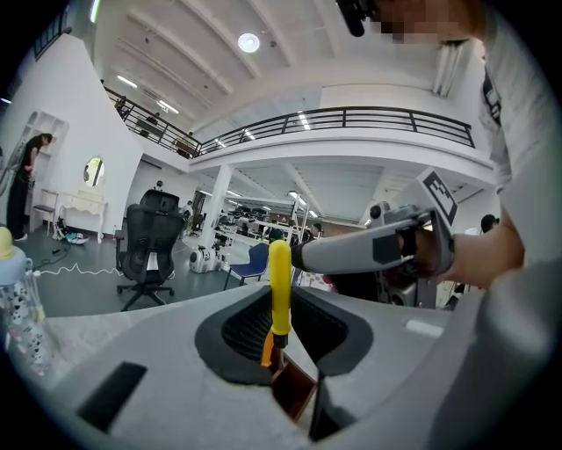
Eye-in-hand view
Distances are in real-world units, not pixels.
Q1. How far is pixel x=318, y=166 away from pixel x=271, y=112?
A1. 4.06 meters

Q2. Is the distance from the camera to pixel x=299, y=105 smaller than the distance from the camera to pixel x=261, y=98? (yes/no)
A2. no

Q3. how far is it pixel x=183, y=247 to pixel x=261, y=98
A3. 5.32 meters

